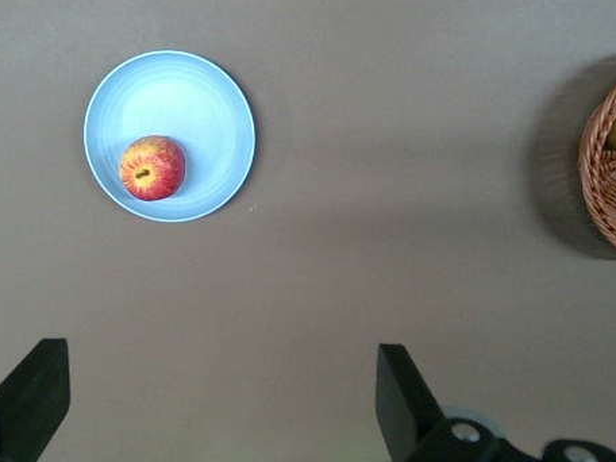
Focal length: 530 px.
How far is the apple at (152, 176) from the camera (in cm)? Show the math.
True size ≈ 7.2 cm
Edge pixels: (152, 135), (152, 200)
Size in the image = 200 − 135 = 65 px
Depth = focal length × true size ÷ size in the image = 530 × 7.2 ÷ 65 = 58.7 cm
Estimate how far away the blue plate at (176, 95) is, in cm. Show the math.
True size ≈ 19.9 cm
Edge pixels: (84, 136), (254, 136)
Size in the image = 254 − 84 = 170 px
Depth = focal length × true size ÷ size in the image = 530 × 19.9 ÷ 170 = 62.0 cm
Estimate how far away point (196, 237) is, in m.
0.65
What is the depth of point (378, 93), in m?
0.62
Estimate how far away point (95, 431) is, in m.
0.71
